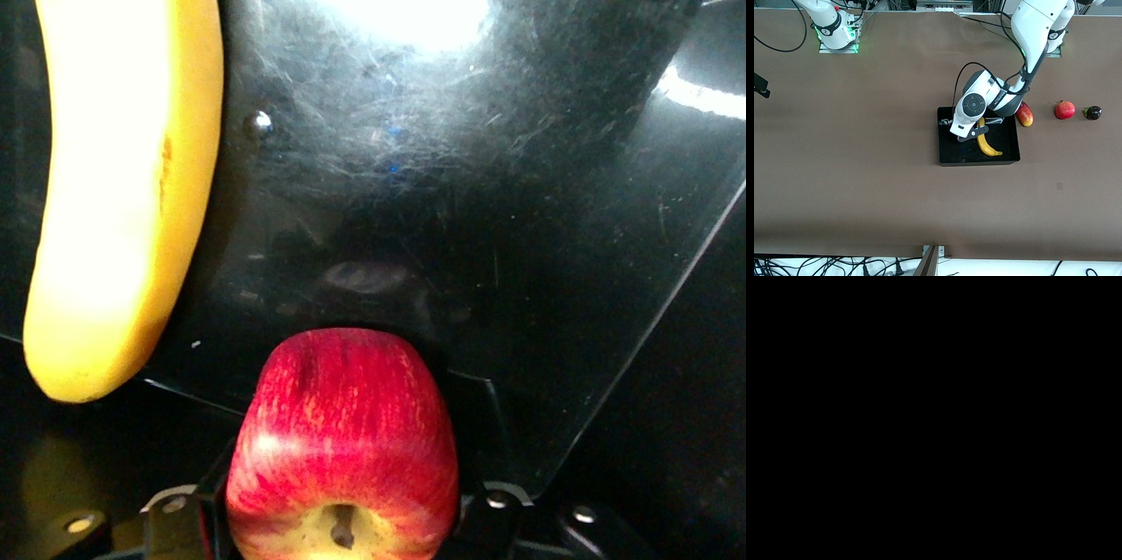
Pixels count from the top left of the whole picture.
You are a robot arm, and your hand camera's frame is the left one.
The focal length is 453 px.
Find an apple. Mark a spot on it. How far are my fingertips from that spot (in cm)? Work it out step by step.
Where the fingertips would meet: pixel (348, 455), depth ≈ 16.4 cm
Apple: pixel (340, 443), depth ≈ 10.0 cm
Ahead = object depth - fingertip depth = 10.0 - 16.4 = -6.4 cm
Right of the fingertips ≈ 0.2 cm
Down from the fingertips ≈ -2.7 cm
Total distance = sqrt(ahead^2 + right^2 + down^2) = sqrt((-6.4)^2 + 0.2^2 + (-2.7)^2) = 6.9 cm
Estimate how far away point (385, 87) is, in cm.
12.8
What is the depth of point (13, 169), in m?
0.145
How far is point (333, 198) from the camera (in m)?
0.142
